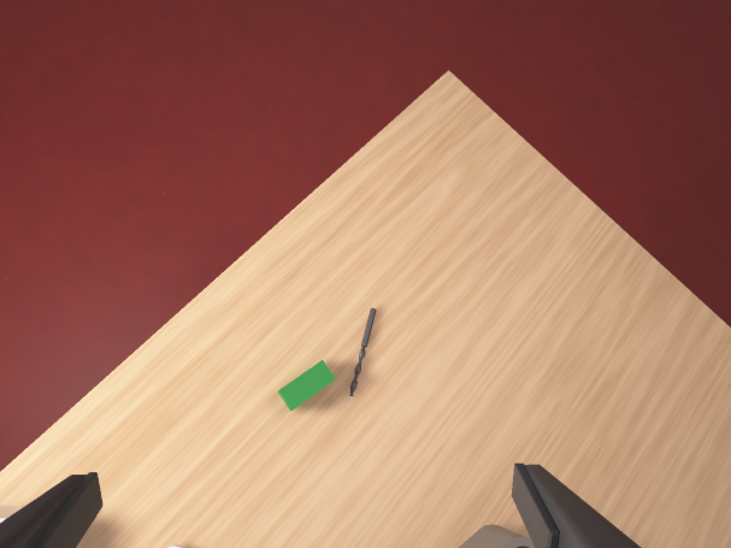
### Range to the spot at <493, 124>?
roughly 51.2 cm

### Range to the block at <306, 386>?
roughly 38.2 cm

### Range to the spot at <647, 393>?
roughly 46.4 cm

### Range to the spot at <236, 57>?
roughly 131.7 cm

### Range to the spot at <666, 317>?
roughly 49.2 cm

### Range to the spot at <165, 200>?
roughly 117.2 cm

